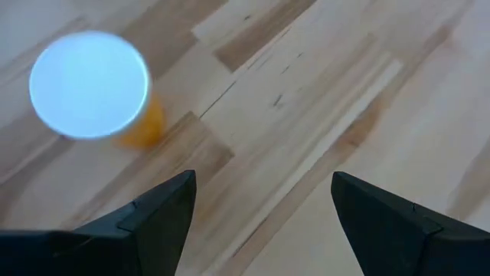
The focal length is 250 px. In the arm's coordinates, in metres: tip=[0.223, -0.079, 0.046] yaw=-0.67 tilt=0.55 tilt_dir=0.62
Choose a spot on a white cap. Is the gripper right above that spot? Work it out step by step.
White cap: at (88, 85)
Where the gripper would land: (246, 184)
Gap right in the image ≈ -0.077 m
Gap up in the image ≈ 0.039 m
Image right, in the arm's axes = (cos(yaw), sin(yaw)) = (cos(-0.67), sin(-0.67)) = (0.784, -0.621)
Image up, in the arm's axes = (-sin(yaw), cos(yaw)) = (0.621, 0.784)
Move = gap right × image right + gap up × image up = -0.077 × (0.784, -0.621) + 0.039 × (0.621, 0.784) = (-0.036, 0.078) m
Target = tip + move = (0.223, -0.079) + (-0.036, 0.078) = (0.187, -0.001) m
Distance to move = √((-0.036)² + 0.078²) = 0.086 m
Lined up (within 0.02 m)? 0.086 ≥ 0.02, so no
